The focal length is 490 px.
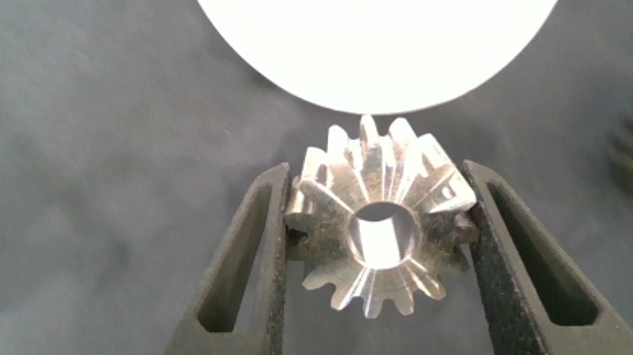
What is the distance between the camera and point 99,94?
201 millimetres

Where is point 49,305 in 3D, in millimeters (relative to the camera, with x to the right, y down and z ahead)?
(-125, 60, 231)

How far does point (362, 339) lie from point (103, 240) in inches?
4.90

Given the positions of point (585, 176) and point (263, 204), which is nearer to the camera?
point (263, 204)

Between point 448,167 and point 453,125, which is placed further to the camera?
point 453,125

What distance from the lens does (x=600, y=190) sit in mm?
195

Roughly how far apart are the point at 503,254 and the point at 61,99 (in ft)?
0.603

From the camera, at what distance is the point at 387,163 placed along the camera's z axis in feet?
0.335

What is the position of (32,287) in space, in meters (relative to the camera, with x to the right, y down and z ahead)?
(-0.131, 0.051, 0.229)

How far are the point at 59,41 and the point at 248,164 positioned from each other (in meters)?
0.086

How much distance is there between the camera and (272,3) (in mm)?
181

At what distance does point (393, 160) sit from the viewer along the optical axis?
10.3 centimetres

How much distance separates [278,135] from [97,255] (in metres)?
0.100

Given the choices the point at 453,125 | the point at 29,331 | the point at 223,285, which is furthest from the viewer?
the point at 29,331

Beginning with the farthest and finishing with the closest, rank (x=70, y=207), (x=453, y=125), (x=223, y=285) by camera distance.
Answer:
(x=70, y=207) → (x=453, y=125) → (x=223, y=285)

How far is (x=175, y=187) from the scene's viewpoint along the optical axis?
0.686ft

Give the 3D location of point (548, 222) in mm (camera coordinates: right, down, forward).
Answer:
(96, 19, 200)

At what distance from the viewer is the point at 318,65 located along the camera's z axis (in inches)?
7.27

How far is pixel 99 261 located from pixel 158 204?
42mm

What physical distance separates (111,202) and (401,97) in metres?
0.129

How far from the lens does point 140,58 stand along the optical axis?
0.195 meters

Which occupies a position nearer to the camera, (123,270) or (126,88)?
(126,88)

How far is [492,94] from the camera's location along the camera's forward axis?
0.189m
